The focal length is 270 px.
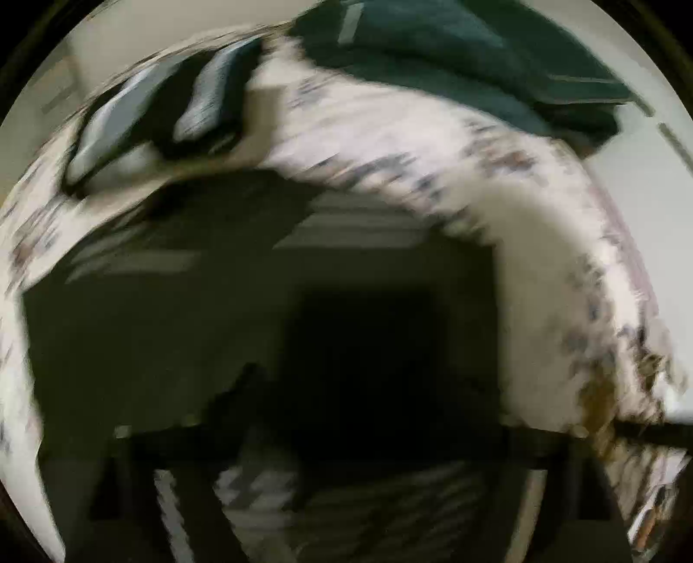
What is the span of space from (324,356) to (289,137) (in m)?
0.229

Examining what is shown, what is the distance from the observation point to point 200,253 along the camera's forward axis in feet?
0.680

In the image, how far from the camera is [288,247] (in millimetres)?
214

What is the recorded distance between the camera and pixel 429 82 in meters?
0.321

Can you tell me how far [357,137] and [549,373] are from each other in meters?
0.312

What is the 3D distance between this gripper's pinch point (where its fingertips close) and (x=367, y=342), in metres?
0.064

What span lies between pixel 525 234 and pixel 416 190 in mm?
126

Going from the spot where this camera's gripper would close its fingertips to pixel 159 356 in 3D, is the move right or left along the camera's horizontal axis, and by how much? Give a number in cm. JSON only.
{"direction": "left", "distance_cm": 16.3}

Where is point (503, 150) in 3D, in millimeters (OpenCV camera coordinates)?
(214, -197, 281)

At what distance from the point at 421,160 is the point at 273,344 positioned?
23.3 cm

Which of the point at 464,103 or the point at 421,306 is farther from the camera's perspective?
the point at 464,103

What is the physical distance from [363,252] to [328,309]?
0.056 m

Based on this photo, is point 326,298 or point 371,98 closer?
point 326,298

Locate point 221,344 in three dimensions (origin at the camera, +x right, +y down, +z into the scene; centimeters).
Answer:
(-10.1, 4.2, 18.6)

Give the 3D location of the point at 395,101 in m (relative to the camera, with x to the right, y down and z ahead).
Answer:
(0.063, -0.264, 0.292)

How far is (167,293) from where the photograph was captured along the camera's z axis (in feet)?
0.633

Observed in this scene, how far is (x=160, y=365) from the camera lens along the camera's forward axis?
0.173 meters

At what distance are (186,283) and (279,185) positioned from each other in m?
0.127

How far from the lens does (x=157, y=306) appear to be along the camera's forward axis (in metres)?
0.188

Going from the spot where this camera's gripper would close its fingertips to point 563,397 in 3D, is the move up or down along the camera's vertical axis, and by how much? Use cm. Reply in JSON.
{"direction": "down", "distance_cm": 6.8}

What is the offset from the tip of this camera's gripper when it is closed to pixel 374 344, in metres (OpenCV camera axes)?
(0.018, 0.005, 0.062)

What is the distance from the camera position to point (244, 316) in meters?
0.194

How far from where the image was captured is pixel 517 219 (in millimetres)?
232

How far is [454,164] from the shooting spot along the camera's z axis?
254 millimetres

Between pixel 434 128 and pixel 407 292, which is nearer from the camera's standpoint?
pixel 407 292
